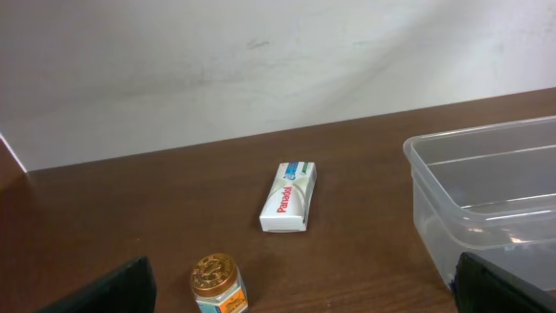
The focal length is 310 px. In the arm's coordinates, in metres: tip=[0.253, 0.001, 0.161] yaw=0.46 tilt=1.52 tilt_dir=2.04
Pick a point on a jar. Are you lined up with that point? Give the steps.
Jar: pixel (217, 286)
Where the gripper would land if lowered straight down: below the image
Offset right in the image ~ -0.088 m
Offset up in the image ~ 0.100 m
Image right, in the arm's axes = (cos(yaw), sin(yaw)) = (cos(0.46), sin(0.46)) = (0.896, 0.444)
Image up, in the arm's axes = (-sin(yaw), cos(yaw)) = (-0.444, 0.896)
Move = offset right * image right + offset up * image up = -0.088 * (0.896, 0.444) + 0.100 * (-0.444, 0.896) = (-0.123, 0.051) m
New position = tip + move = (0.253, 0.001) + (-0.123, 0.051) = (0.130, 0.052) m
Length of the move = sqrt((-0.123)**2 + 0.051**2) = 0.133 m
Lined up (within 0.02 m)? 0.133 >= 0.02, so no
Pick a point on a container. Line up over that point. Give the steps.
Container: pixel (513, 178)
Where the gripper would land if lowered straight down: below the image
Offset right in the image ~ 0.212 m
Offset up in the image ~ 0.222 m
Image right, in the arm's axes = (cos(yaw), sin(yaw)) = (cos(0.46), sin(0.46)) = (0.896, 0.444)
Image up, in the arm's axes = (-sin(yaw), cos(yaw)) = (-0.444, 0.896)
Move = offset right * image right + offset up * image up = 0.212 * (0.896, 0.444) + 0.222 * (-0.444, 0.896) = (0.091, 0.293) m
New position = tip + move = (0.253, 0.001) + (0.091, 0.293) = (0.344, 0.294) m
Length of the move = sqrt(0.091**2 + 0.293**2) = 0.307 m
Lined up before the move (within 0.02 m)? 0.307 >= 0.02, so no
